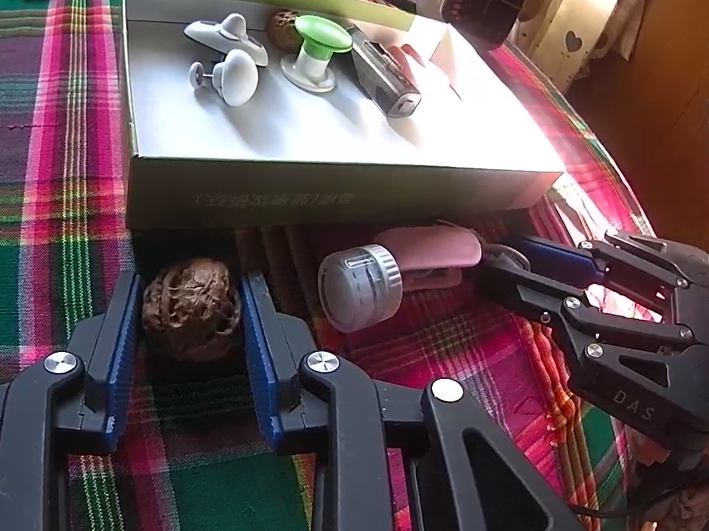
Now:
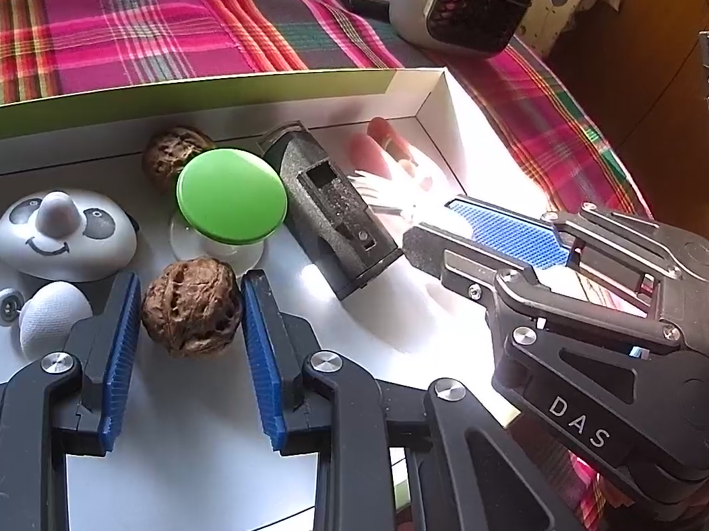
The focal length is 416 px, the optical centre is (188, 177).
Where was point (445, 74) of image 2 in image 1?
[450, 28]
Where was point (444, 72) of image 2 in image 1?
[449, 26]
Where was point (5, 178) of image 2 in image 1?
[174, 23]
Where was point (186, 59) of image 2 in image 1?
hidden
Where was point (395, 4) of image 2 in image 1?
[420, 0]
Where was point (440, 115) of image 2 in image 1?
[446, 55]
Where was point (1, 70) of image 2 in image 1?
out of view
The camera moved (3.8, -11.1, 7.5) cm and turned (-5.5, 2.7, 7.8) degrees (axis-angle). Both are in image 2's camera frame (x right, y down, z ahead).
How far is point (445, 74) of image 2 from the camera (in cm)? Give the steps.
Same point in image 1: (450, 28)
Lens distortion: too large to triangulate
Estimated depth ≈ 17.6 cm
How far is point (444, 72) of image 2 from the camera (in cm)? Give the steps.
Same point in image 1: (449, 26)
Lens distortion: too large to triangulate
Estimated depth ≈ 17.6 cm
